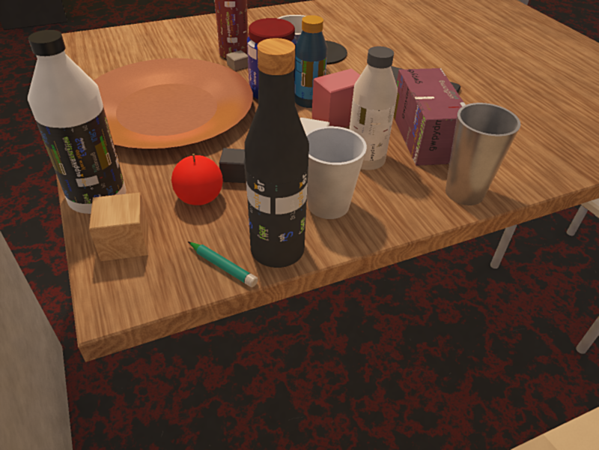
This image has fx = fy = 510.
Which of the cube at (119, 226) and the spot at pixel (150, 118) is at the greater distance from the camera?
spot at pixel (150, 118)
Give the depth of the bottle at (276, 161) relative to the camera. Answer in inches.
17.5
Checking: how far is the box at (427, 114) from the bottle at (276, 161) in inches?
10.9
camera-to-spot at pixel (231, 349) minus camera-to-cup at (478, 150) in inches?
37.7
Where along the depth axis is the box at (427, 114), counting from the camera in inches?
25.1
